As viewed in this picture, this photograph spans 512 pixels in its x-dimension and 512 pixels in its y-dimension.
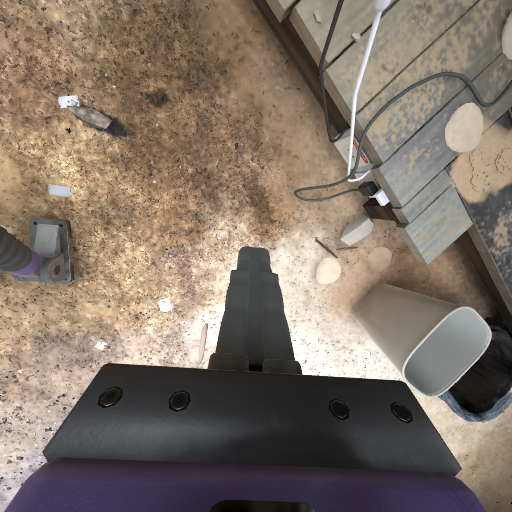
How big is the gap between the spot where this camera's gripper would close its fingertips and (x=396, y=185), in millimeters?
479

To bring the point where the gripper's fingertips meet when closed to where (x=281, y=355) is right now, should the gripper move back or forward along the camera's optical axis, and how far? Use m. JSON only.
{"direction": "back", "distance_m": 0.091}

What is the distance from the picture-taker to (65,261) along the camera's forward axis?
2.026ft

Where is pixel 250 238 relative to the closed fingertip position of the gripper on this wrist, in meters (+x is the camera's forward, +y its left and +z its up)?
(0.549, 0.016, 0.057)

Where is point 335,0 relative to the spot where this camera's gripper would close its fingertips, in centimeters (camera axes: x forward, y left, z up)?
(22.5, -14.1, 44.7)

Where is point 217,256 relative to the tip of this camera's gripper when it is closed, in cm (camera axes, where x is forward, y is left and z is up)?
(54.3, 12.0, -0.1)

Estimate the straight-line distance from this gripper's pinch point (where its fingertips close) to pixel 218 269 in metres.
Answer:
0.572

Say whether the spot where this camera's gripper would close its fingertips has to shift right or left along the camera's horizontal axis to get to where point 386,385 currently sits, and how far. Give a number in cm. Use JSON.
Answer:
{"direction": "right", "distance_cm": 3.7}

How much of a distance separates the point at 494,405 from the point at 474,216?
79.0 cm

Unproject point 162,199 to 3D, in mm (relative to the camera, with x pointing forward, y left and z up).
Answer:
(643, 267, 161)

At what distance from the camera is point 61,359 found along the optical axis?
0.700 meters

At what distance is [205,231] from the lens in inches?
27.17

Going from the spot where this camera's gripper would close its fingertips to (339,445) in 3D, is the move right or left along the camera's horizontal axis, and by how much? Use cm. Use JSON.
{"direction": "right", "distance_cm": 1.9}

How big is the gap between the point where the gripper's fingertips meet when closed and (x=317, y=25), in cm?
48.0

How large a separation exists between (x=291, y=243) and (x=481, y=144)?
1.660 feet

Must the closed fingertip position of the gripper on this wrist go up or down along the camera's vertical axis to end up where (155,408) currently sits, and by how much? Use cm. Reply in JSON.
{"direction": "down", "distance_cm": 3.2}

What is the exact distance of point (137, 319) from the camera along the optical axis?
71.6cm

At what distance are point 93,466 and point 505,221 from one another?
2.834ft

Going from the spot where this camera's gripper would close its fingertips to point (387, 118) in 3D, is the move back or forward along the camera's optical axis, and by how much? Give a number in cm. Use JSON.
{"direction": "forward", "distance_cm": 29.0}

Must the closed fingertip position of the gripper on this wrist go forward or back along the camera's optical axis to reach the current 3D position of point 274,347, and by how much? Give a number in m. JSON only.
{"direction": "back", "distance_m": 0.088}
